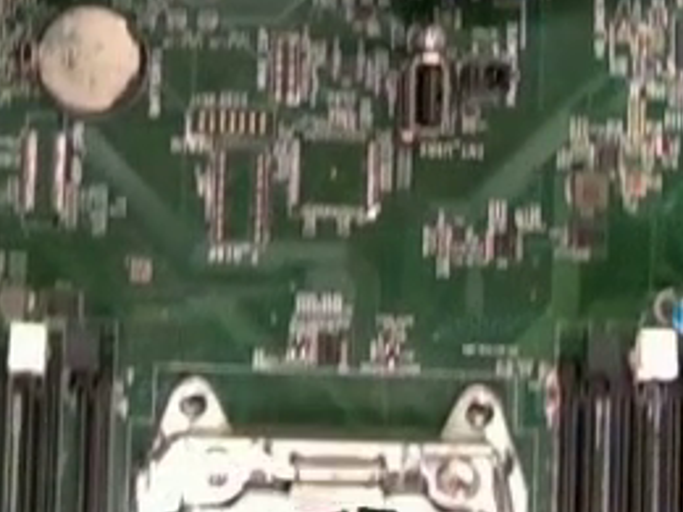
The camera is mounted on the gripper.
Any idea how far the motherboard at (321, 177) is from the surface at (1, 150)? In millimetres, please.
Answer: I'd say 63 mm.
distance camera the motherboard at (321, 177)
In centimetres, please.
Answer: The motherboard at (321, 177) sits about 20.7 cm away.
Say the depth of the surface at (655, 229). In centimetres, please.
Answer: Looks like 21.3 cm.
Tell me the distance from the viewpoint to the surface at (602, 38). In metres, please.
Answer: Its depth is about 0.210 m.
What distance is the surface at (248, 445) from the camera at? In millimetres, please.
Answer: Close to 204 mm.
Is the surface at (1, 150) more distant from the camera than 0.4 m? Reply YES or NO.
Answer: NO
